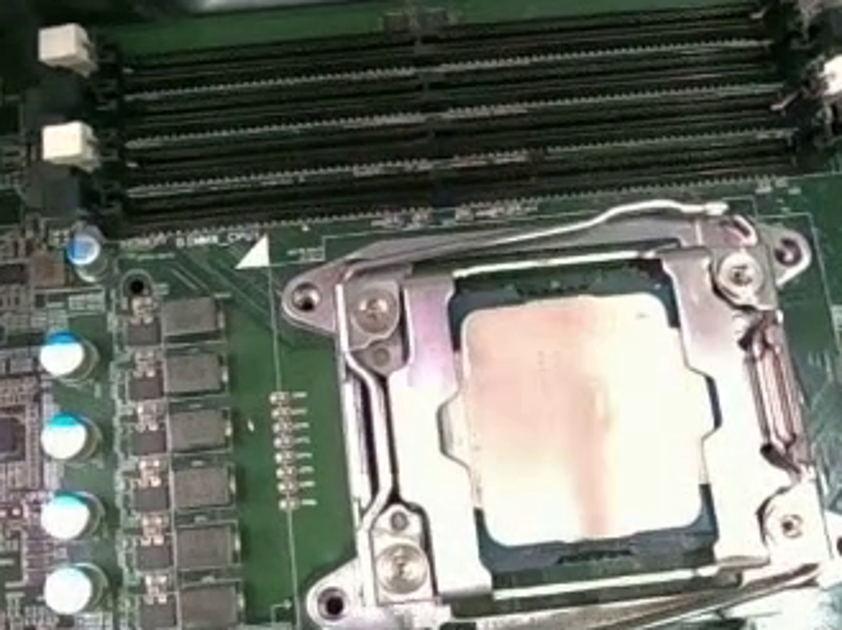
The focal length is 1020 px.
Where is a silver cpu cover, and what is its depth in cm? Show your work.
Position in the image: (592, 421)
Endpoints: (348, 455), (796, 390)
Apparent size = √((796 - 348)² + (455 - 390)²) = 453 px
Actual size ≈ 8.3 cm
Depth = focal length × actual size / apparent size = 1020 × 8.3 / 453 = 18.7 cm
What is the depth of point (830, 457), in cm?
18.8
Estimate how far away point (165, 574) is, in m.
0.180
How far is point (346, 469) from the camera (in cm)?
18.6
